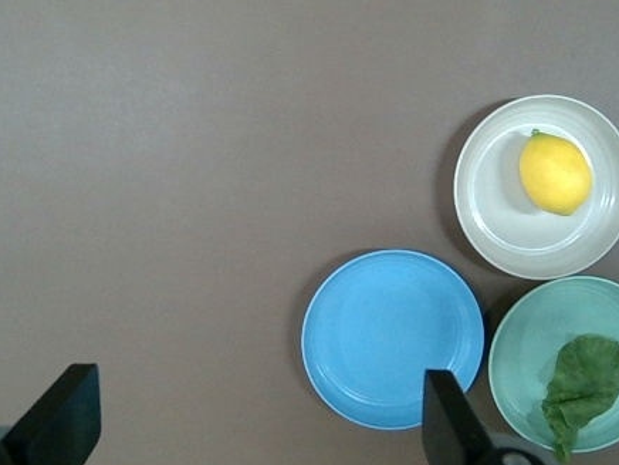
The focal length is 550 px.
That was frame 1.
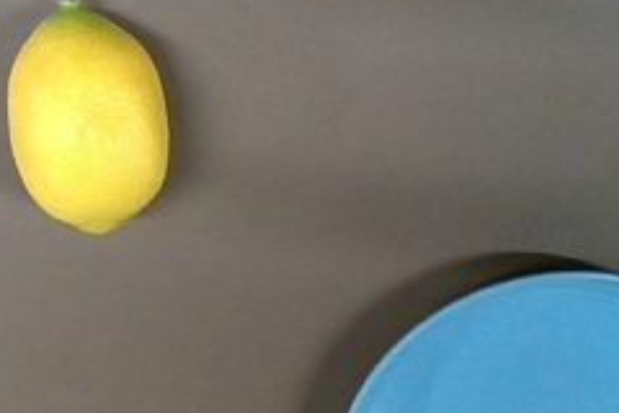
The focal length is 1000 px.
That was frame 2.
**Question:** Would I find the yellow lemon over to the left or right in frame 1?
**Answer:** right

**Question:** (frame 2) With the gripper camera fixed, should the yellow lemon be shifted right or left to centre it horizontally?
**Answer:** right

